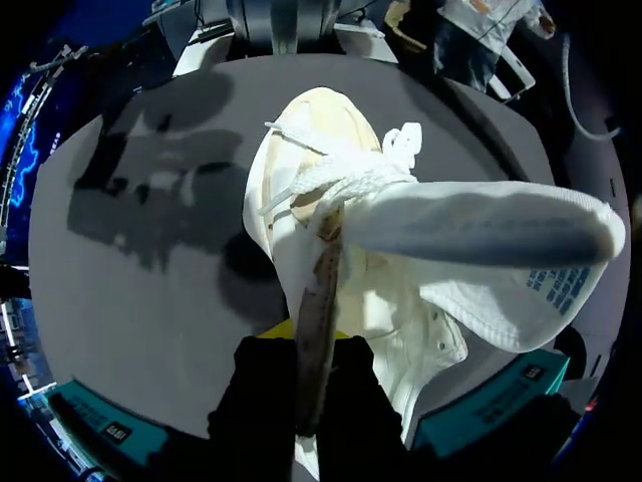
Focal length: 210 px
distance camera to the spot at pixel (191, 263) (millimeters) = 212
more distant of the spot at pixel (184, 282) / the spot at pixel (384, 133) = spot at pixel (384, 133)
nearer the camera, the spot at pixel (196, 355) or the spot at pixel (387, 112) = spot at pixel (196, 355)
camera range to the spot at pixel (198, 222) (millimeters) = 217
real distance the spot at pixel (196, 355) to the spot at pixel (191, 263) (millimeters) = 115
